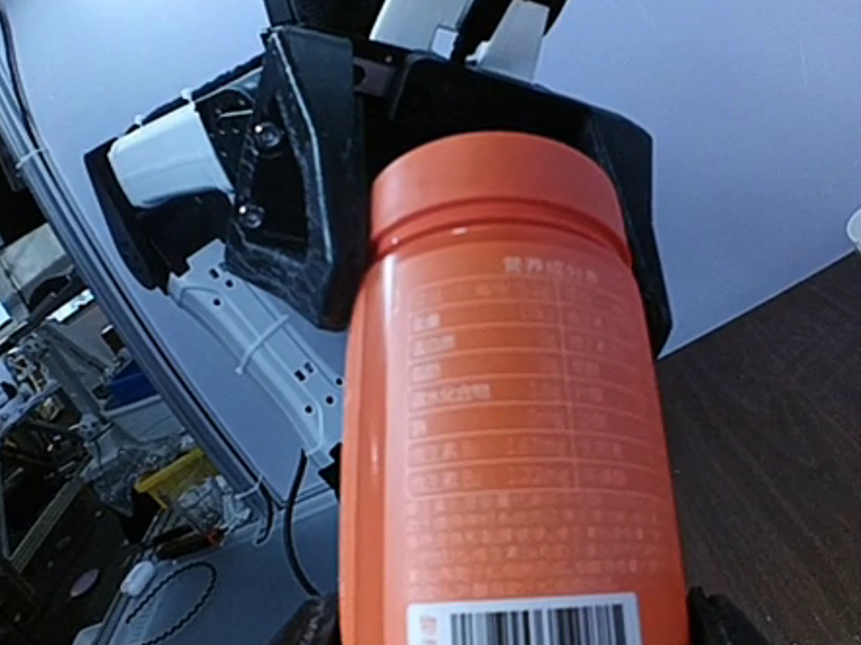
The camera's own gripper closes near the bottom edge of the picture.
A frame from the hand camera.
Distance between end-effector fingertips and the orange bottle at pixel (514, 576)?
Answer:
around 3.0 cm
